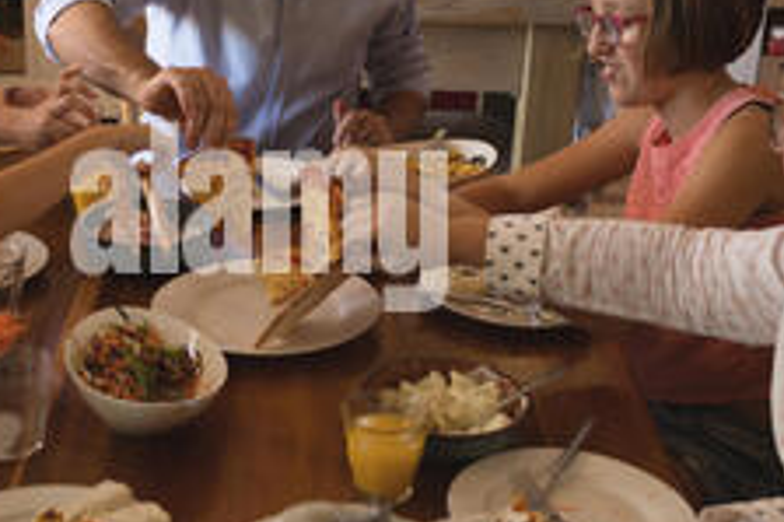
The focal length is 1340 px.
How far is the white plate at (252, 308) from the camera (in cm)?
165.6
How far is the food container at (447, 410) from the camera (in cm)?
136.6
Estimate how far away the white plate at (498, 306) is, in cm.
166.3
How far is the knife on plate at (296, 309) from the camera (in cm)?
158.3
